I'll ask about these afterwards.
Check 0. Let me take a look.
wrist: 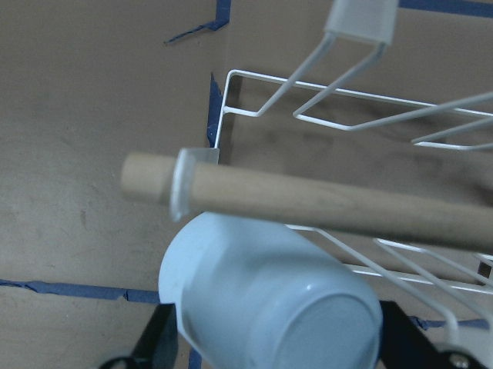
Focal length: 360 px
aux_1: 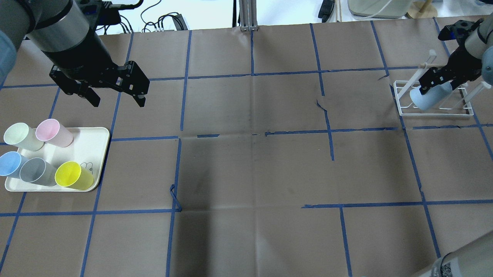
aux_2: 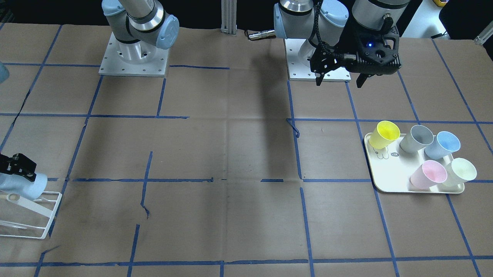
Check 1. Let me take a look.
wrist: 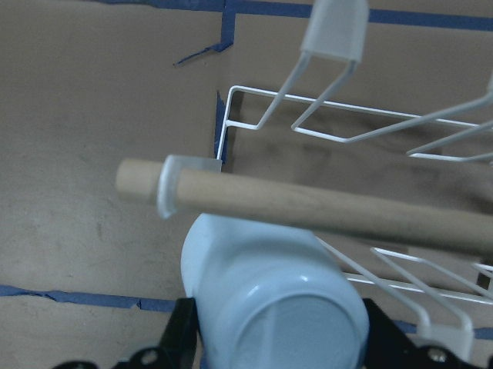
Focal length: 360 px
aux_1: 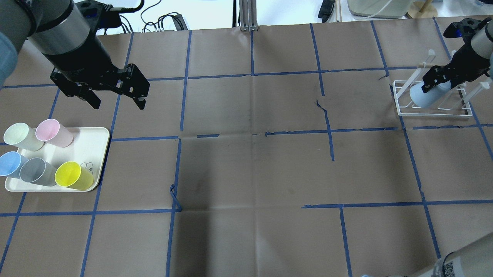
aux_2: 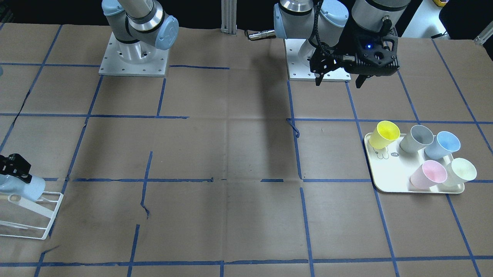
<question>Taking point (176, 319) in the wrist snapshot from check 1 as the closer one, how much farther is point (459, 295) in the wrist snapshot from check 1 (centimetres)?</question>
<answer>14.6</answer>
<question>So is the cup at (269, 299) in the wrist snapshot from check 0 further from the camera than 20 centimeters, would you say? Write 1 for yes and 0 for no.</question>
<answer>0</answer>
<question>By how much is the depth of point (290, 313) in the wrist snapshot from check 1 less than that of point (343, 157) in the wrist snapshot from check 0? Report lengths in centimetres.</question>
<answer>14.9</answer>
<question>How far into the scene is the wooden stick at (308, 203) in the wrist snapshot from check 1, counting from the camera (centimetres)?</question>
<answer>10.4</answer>
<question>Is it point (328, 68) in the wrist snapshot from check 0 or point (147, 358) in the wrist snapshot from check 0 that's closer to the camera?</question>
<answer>point (147, 358) in the wrist snapshot from check 0</answer>
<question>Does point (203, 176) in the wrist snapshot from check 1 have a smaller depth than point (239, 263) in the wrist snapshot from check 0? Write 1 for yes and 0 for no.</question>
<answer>1</answer>
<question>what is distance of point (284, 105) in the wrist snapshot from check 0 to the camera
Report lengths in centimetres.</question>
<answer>26.1</answer>
